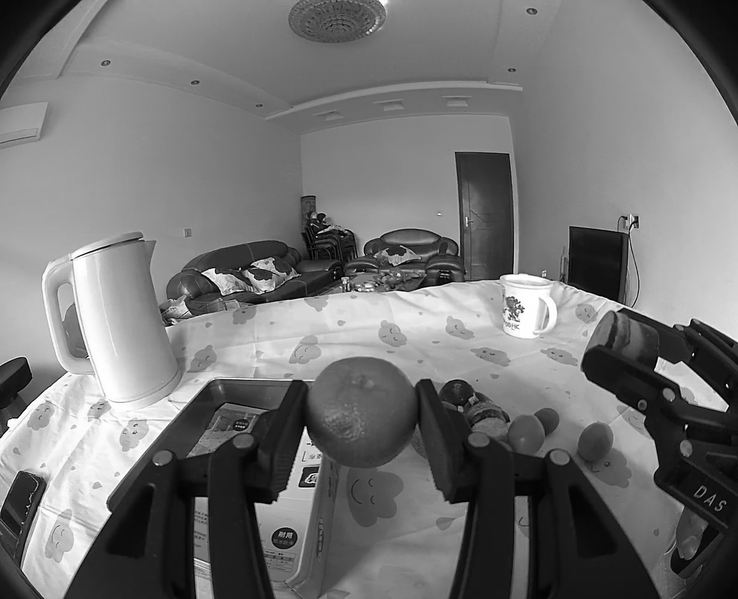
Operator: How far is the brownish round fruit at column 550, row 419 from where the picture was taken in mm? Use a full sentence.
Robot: The distance between the lens and the brownish round fruit at column 550, row 419 is 210 millimetres.
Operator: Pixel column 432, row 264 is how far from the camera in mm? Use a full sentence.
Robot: Pixel column 432, row 264 appears at a camera distance of 3371 millimetres.
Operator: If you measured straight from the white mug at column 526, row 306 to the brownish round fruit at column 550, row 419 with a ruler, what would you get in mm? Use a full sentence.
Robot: The brownish round fruit at column 550, row 419 lies at a distance from the white mug at column 526, row 306 of about 244 millimetres.
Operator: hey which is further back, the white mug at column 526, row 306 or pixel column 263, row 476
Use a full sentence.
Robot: From the camera's viewpoint, the farther of the white mug at column 526, row 306 and pixel column 263, row 476 is the white mug at column 526, row 306.
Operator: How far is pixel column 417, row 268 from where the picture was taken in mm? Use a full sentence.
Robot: From the viewpoint of this photo, pixel column 417, row 268 is 3293 millimetres away.
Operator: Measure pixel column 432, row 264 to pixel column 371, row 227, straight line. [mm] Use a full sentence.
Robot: A string stretched from pixel column 432, row 264 to pixel column 371, row 227 would measure 1486 millimetres.
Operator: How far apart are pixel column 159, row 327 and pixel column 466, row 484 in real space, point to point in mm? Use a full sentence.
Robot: As the crow flies, pixel column 159, row 327 to pixel column 466, row 484 is 419 millimetres.
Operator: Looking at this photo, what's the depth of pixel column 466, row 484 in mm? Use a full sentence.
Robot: Pixel column 466, row 484 appears at a camera distance of 62 millimetres.
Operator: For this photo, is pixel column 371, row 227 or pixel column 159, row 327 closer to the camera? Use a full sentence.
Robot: Looking at pixel column 371, row 227 and pixel column 159, row 327, the camera sits closer to pixel column 159, row 327.
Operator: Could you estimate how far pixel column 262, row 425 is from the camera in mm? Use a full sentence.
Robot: The z-distance from the camera to pixel column 262, row 425 is 85 millimetres.
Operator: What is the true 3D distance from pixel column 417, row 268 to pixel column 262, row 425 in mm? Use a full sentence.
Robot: Going straight from pixel column 417, row 268 to pixel column 262, row 425 covers 3339 millimetres.
